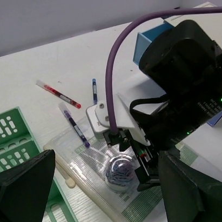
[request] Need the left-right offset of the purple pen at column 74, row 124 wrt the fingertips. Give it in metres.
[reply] left 0.08 metres
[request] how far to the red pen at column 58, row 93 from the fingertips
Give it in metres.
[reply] roughly 0.42 metres
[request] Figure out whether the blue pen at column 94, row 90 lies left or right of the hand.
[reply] left
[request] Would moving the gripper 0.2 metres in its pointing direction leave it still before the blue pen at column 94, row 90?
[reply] yes
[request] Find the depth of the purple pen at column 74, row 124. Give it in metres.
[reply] roughly 0.48 metres
